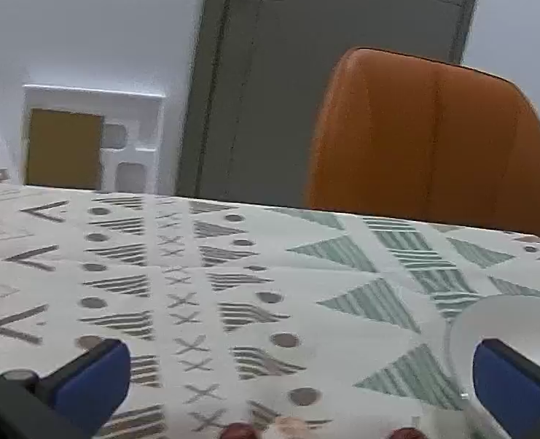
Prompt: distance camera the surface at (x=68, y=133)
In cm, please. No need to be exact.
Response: 159 centimetres

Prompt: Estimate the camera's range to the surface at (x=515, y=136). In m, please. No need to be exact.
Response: 0.84 metres

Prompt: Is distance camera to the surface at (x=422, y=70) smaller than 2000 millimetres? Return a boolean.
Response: True

